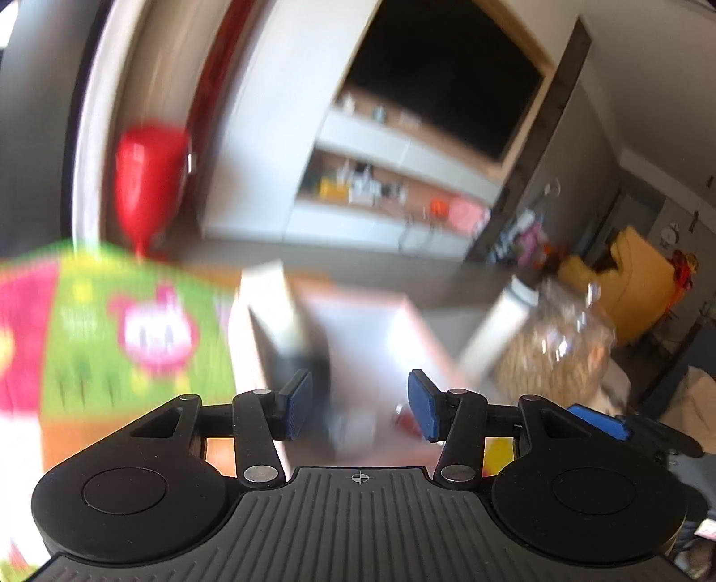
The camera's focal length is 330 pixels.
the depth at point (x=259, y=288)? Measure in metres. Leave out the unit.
0.30
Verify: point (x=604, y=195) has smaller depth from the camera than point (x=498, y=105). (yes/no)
No
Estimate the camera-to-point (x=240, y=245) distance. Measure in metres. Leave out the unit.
1.61
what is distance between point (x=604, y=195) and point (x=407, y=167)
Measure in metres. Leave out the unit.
4.30
